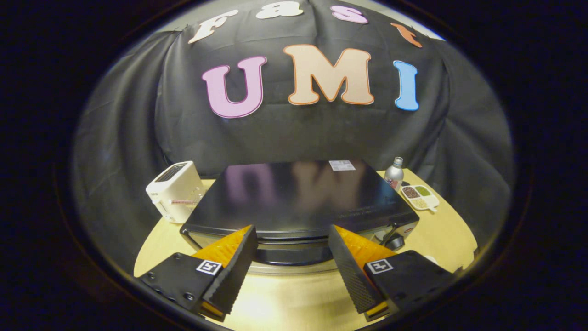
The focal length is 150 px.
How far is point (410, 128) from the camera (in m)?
0.591
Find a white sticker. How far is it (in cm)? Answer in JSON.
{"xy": [342, 165], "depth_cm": 30.2}
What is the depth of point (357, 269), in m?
0.065
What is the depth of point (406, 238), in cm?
30.2
